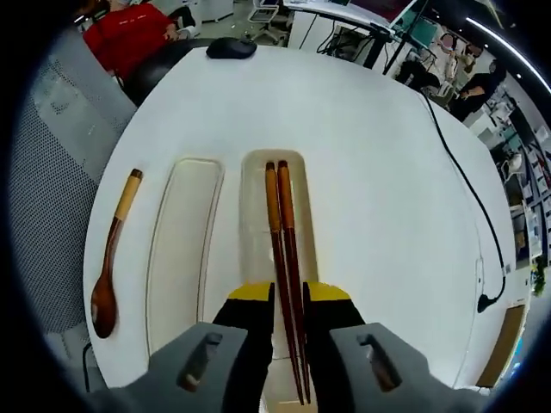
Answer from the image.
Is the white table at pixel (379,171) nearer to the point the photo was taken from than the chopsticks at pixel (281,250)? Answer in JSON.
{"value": false}
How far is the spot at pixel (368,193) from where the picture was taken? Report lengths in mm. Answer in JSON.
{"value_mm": 179}
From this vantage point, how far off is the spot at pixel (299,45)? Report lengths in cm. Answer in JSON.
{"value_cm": 138.4}
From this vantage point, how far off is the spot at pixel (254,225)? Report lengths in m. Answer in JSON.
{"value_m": 0.146}
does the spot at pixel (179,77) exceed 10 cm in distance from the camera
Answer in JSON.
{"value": true}
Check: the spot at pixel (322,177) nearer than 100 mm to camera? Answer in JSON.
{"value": false}
